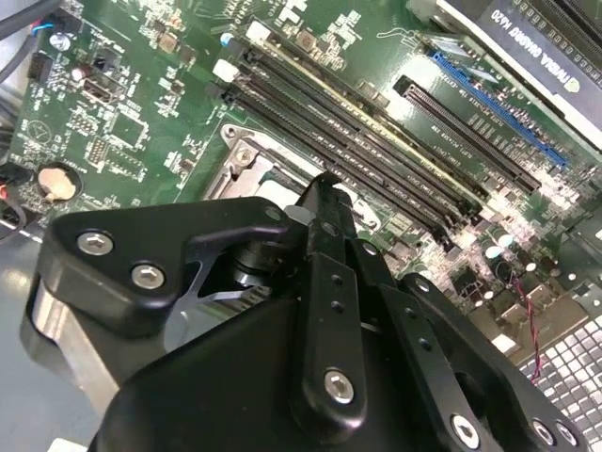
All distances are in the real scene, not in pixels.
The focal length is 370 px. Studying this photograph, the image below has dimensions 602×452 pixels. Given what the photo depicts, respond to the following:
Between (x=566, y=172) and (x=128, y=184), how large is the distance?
24.3cm

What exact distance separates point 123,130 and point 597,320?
0.895 ft

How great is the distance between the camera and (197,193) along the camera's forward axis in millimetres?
214

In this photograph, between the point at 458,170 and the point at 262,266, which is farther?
the point at 458,170

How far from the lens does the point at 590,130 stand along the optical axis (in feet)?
0.387

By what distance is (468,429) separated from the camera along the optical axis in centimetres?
6.6

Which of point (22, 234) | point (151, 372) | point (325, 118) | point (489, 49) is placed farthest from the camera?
point (22, 234)

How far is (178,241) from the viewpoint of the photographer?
0.085 m

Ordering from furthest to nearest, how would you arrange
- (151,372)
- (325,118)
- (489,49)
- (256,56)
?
(325,118) > (256,56) > (489,49) > (151,372)

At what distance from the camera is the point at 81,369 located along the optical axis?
2.73 inches

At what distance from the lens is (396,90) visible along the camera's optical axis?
18.2cm

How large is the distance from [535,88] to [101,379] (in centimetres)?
13.7

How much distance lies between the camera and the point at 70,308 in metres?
0.070

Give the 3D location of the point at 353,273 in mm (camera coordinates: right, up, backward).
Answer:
(15, -14, -102)

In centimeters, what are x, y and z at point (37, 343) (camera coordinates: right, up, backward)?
(-5.6, -2.5, -7.8)

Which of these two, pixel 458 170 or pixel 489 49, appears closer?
pixel 489 49

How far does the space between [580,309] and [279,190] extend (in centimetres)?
18.2

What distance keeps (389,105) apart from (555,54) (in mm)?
83

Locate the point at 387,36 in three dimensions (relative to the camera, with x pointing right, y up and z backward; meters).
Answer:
(0.040, 0.086, -0.170)

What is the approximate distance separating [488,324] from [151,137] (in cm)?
22.9

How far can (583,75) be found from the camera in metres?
0.111

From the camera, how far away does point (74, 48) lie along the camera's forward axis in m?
0.178

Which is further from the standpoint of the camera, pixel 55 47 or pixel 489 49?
pixel 55 47
